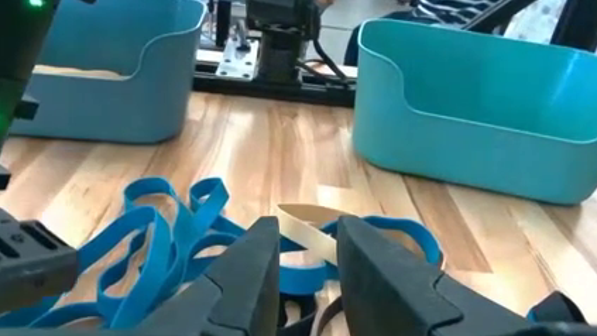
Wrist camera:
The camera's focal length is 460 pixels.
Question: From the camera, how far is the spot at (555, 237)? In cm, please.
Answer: Around 42.0 centimeters

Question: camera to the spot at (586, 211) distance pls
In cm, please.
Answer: Around 46.9 centimeters

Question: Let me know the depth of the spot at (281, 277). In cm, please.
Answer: Around 28.1 centimeters

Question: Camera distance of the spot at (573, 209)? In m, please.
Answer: Around 0.468 meters

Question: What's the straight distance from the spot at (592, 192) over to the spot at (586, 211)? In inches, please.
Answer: Around 0.7 inches

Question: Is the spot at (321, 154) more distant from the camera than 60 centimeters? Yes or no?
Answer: No

